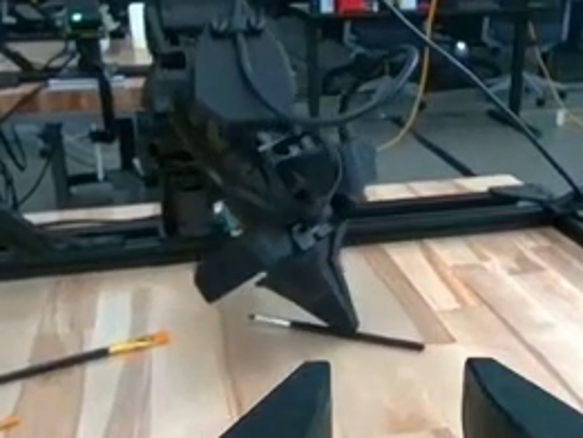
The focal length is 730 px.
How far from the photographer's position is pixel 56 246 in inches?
26.20

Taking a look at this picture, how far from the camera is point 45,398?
1.573 feet

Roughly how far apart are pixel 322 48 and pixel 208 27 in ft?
14.823

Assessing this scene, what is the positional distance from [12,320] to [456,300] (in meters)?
0.358

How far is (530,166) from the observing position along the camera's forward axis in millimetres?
3559

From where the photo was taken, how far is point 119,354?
0.530 metres

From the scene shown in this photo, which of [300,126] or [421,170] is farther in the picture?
[421,170]

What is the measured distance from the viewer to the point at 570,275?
2.045 ft

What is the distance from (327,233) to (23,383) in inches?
9.14

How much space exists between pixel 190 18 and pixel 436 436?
30.9cm

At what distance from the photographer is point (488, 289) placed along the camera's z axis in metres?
0.606

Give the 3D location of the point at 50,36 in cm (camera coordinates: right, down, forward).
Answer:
(-66.6, -50.1, 211.2)

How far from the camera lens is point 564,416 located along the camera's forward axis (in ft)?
0.263

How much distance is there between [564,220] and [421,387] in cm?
33.7

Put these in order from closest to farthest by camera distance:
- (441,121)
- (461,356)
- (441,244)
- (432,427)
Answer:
(432,427) → (461,356) → (441,244) → (441,121)

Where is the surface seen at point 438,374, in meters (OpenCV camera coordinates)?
(0.101, 0.106, 0.487)

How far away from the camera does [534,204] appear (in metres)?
0.748

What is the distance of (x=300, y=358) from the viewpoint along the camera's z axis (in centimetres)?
51.5

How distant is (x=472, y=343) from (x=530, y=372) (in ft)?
0.178

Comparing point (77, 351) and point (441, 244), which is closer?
point (77, 351)

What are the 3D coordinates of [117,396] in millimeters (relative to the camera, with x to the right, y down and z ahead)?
(-114, 117, 478)

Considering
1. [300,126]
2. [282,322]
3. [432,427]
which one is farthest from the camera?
[282,322]

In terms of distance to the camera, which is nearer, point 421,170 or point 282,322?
point 282,322
